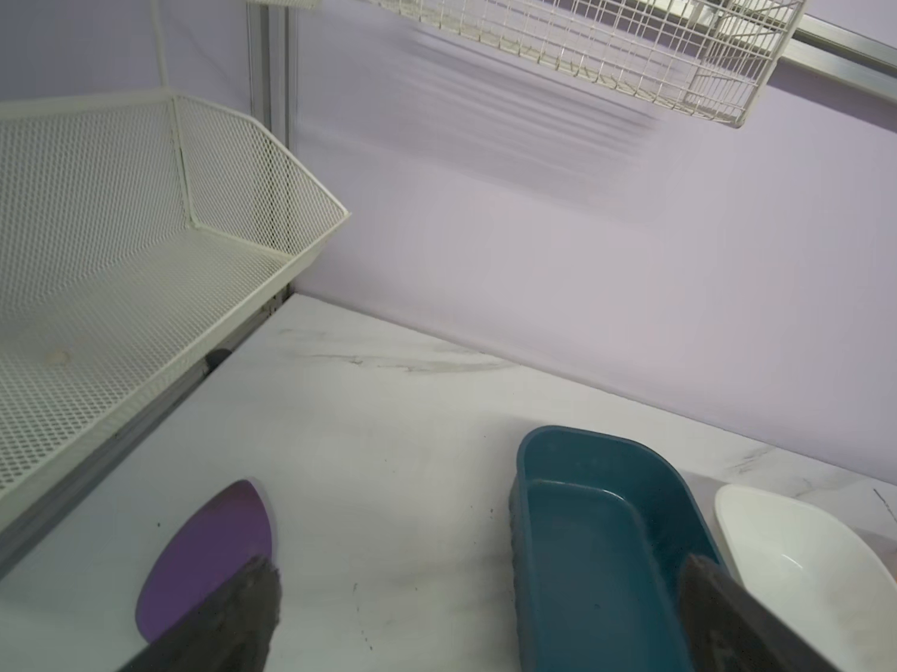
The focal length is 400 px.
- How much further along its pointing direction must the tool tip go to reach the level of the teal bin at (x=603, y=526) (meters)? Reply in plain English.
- Measured along the approach axis, the fingertips are short of the teal bin at (x=603, y=526) by 0.210 meters.
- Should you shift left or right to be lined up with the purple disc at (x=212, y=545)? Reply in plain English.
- To line up with the purple disc at (x=212, y=545), the gripper must shift left.
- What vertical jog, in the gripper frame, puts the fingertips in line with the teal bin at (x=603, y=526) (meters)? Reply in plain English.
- For the arm to point straight at the teal bin at (x=603, y=526), its up/down shift in the tool frame is 0.221 meters down.
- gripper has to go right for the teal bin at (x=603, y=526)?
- Yes
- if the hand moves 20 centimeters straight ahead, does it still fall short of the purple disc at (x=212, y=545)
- No
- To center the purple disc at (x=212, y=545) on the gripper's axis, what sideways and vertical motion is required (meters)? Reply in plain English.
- The in-plane displacement from the gripper axis to the purple disc at (x=212, y=545) amounts to 0.184 meters to the left and 0.148 meters down.
